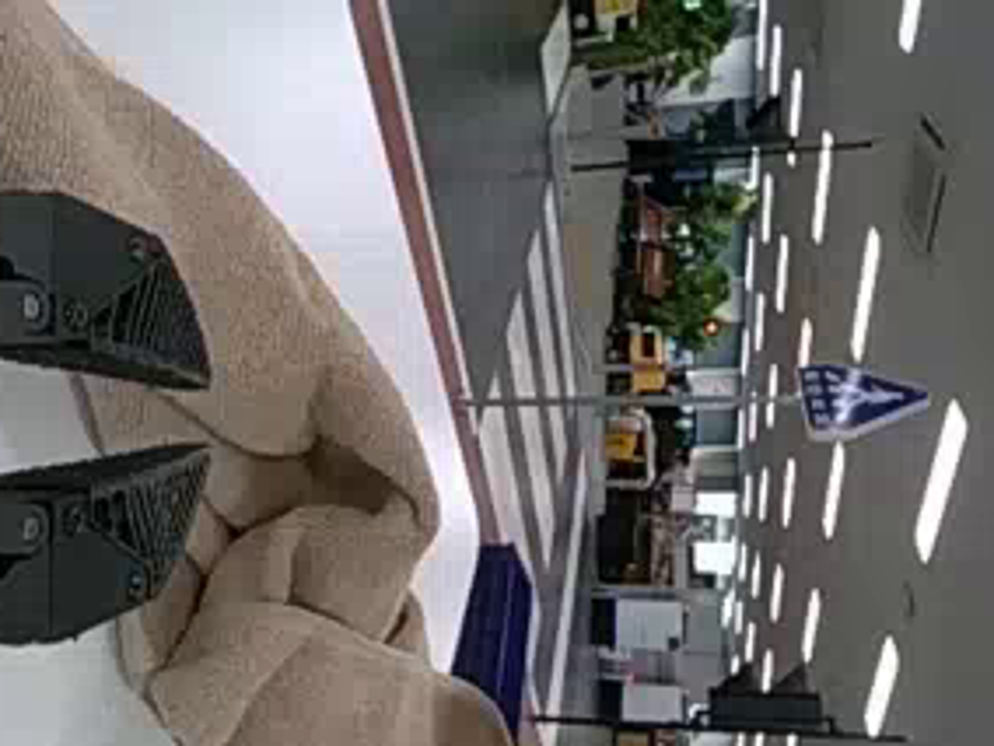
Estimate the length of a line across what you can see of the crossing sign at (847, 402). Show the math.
Real size ≈ 49.0 cm
Opposite edges: (803, 402), (929, 402)
Apparent size = 929 - 803 = 126 px
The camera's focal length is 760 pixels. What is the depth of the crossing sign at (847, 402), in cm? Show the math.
Depth = focal length × real size / apparent size = 760 × 49.0 / 126 = 295.6 cm
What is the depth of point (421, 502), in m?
0.298
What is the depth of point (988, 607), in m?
4.242
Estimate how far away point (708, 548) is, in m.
10.497
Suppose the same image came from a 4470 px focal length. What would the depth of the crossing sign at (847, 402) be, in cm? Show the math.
Depth = focal length × real size / apparent size = 4470 × 49.0 / 126 = 1738.3 cm
